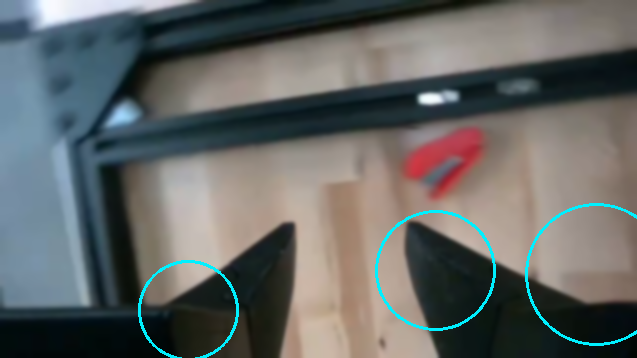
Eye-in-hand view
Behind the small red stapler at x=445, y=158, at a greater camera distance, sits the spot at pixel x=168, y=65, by 26 millimeters.
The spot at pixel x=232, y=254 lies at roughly 193 millimeters from the camera.
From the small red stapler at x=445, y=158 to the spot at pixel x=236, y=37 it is 123 millimeters.
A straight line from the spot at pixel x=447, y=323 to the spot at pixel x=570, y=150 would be 144 millimeters long.
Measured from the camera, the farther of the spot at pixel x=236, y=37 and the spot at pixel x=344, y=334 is the spot at pixel x=344, y=334.
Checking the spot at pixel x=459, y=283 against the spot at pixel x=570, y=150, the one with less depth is the spot at pixel x=459, y=283.
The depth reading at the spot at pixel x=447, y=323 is 77 millimeters.
